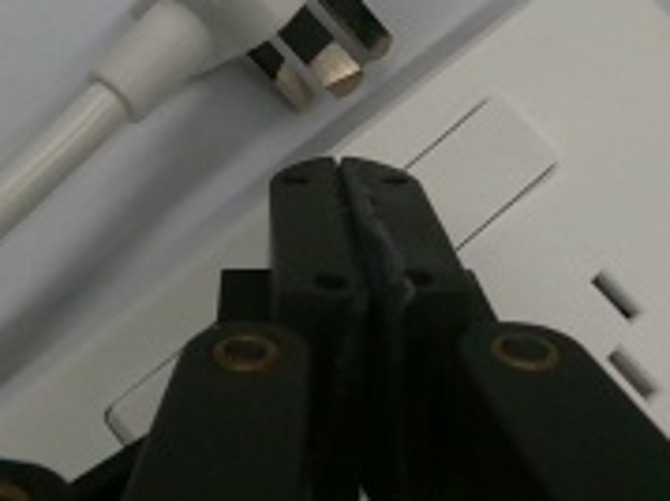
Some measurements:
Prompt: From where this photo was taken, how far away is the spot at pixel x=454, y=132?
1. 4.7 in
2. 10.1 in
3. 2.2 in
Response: 1. 4.7 in

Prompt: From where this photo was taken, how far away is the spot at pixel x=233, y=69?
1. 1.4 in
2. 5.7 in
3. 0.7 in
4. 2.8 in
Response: 2. 5.7 in

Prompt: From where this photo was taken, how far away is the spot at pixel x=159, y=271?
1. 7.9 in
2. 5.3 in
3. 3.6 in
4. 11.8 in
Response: 2. 5.3 in

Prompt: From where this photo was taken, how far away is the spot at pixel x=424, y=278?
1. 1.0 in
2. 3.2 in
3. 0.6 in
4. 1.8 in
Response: 2. 3.2 in

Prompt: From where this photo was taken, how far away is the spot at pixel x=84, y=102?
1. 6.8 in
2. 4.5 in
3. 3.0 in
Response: 2. 4.5 in

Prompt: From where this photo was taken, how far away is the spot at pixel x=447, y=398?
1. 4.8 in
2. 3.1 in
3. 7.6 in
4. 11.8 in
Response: 2. 3.1 in

